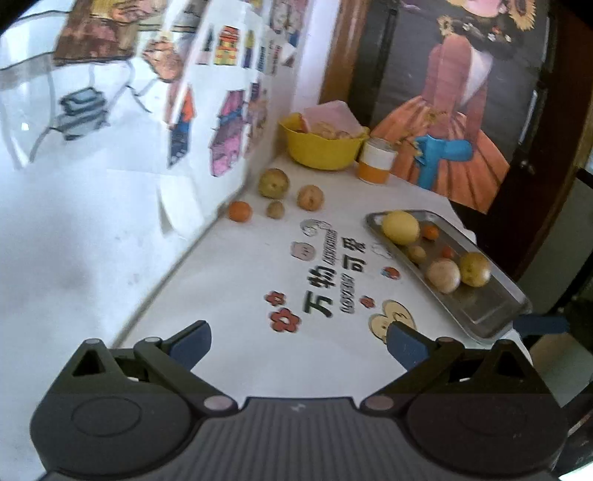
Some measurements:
Prompt: Which side should I shove the metal tray @ (493, 315) from, left or right, so it slides out of the frame across the more distant side edge?
Response: right

Prompt: Shifting the orange-and-white cup which way, left or right in the camera view, would widen the horizontal gap between it and the small kiwi-like fruit @ (275, 208)?
Response: right

Prompt: As the camera sees it, on which side, left or right, is the orange-and-white cup free to be touched without a sideways swipe also catching the small kiwi-like fruit @ (275, 208)?
Response: right

Prompt: If this image were displayed mirrored, would the yellow-brown round fruit @ (476, 269) show up on the left or right half?
Response: left

Prompt: Suppose a cable pulls the yellow-brown round fruit @ (476, 269) and the orange-and-white cup toward the lens at the same speed. Does the orange-and-white cup arrive first?
Response: no

Prompt: To close the gap between the yellow-brown round fruit @ (476, 269) and the tan round fruit @ (310, 197) by moving only the yellow-brown round fruit @ (476, 269), which way should the arm slide it in the image, right or left?
Response: left

